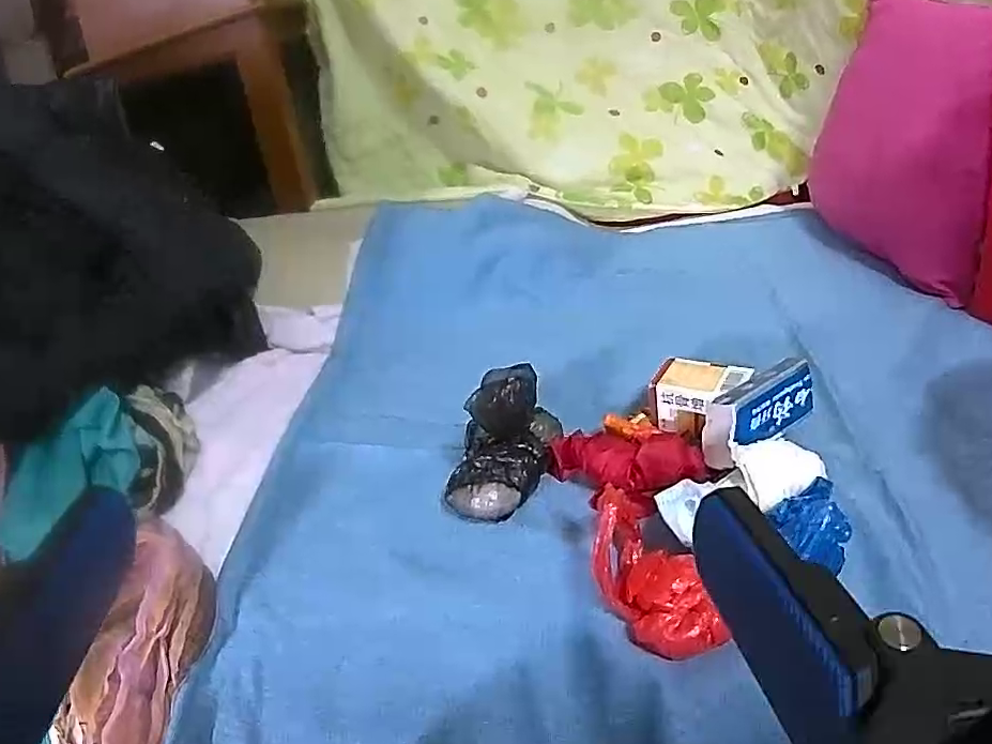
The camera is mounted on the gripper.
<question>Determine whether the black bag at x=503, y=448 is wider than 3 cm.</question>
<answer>yes</answer>
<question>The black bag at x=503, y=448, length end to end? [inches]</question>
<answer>Estimated 5.0 in.</answer>
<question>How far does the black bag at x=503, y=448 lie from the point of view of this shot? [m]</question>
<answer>0.507 m from the camera.</answer>
